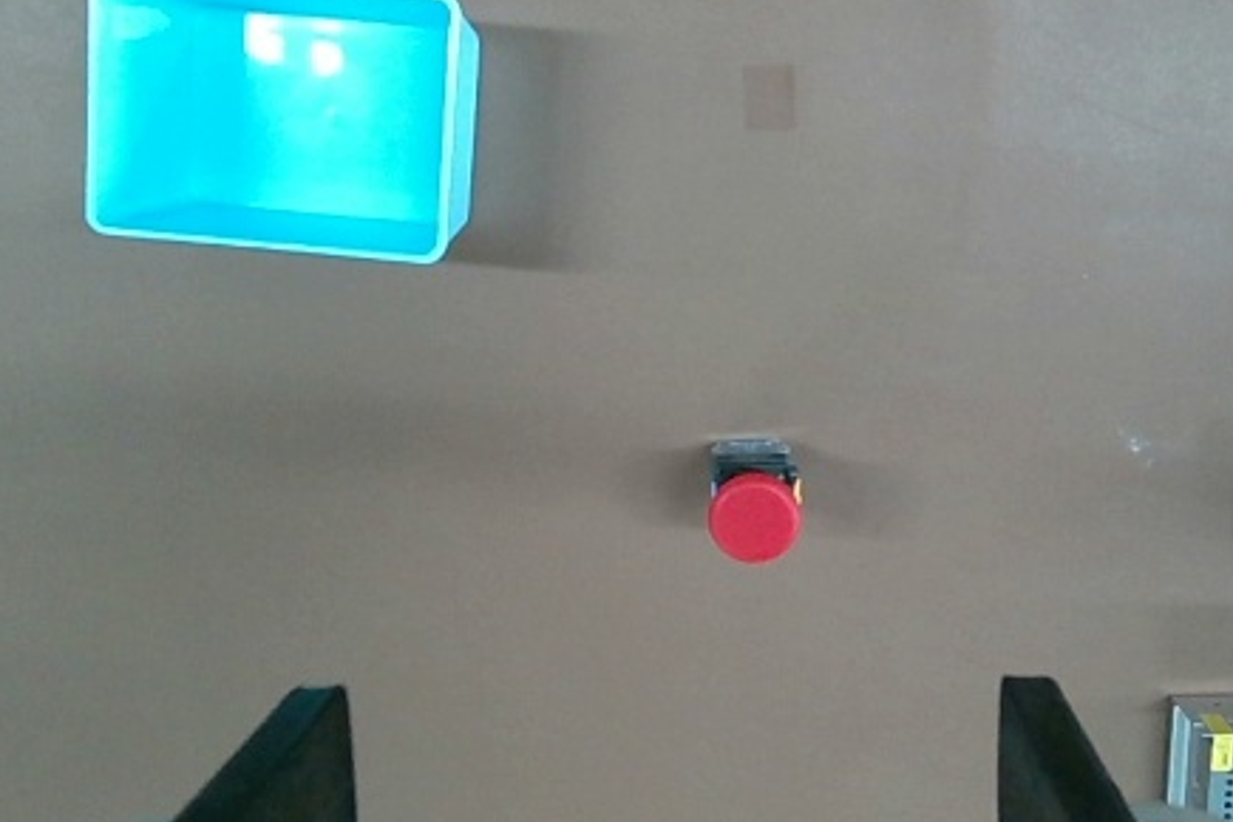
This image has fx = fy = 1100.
Query: Distance of the red cap from the lens?
A: 84.8 centimetres
B: 46.1 centimetres
Result: B
Query: Would the red cap go between two walls 2 centimetres apart?
A: Yes
B: No
Result: B
Query: Not the pixel distance, the real one: how far is the red cap at 758,505 from the blue bin at 267,111?
A: 18.9 centimetres
B: 12.4 centimetres
C: 28.7 centimetres
Result: C
